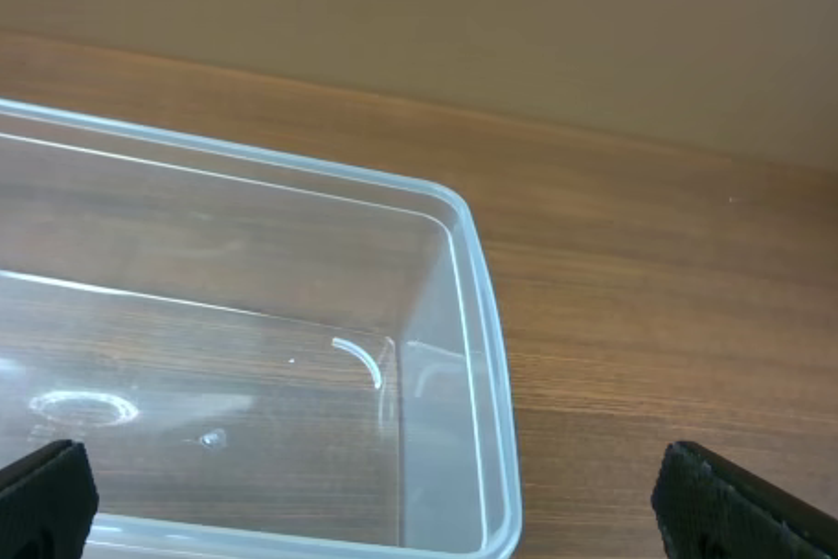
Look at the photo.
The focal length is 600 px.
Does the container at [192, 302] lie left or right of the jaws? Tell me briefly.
Left, I think.

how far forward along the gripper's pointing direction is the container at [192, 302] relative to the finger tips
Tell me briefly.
Roughly 0.216 metres.

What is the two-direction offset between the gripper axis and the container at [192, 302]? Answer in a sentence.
The gripper should go 0.105 metres left and 0.095 metres down.

